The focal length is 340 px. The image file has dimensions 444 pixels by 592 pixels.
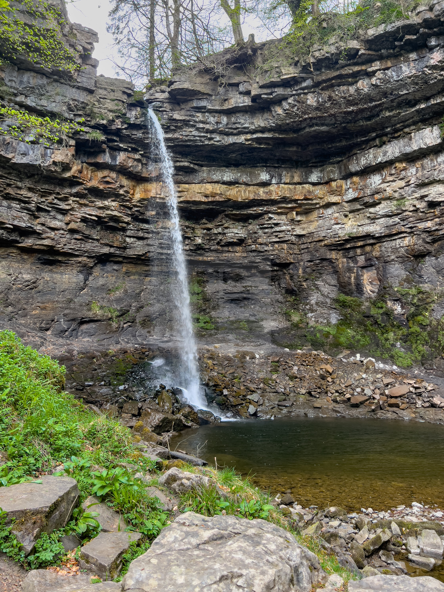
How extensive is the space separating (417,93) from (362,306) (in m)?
9.84

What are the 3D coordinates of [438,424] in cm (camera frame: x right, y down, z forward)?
(695, 413, 1100)

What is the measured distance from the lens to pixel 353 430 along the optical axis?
1055 cm

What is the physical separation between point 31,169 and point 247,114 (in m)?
10.9

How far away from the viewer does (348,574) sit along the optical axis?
10.8 ft

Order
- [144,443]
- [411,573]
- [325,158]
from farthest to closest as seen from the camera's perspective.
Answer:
[325,158], [144,443], [411,573]

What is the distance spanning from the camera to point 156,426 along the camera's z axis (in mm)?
9984

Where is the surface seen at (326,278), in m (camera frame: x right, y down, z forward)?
(5.90, -0.97, 19.45)

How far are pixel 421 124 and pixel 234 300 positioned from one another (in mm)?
12708

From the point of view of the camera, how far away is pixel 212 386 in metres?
14.5

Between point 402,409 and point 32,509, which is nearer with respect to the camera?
point 32,509

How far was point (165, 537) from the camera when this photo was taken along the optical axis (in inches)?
96.5

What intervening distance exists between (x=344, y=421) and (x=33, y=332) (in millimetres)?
13392

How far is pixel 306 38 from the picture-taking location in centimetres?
1616

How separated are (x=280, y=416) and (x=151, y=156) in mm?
14653

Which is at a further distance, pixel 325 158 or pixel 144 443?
pixel 325 158

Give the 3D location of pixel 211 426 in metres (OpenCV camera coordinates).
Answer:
(-0.37, 4.43, 11.62)

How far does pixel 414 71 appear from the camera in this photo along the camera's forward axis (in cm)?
1423

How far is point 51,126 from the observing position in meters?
9.36

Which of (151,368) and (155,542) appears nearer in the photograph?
(155,542)

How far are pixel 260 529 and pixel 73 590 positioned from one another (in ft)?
4.57

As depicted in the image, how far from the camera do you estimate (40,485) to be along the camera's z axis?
9.77 feet

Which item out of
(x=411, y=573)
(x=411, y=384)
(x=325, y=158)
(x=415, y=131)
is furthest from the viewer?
(x=325, y=158)
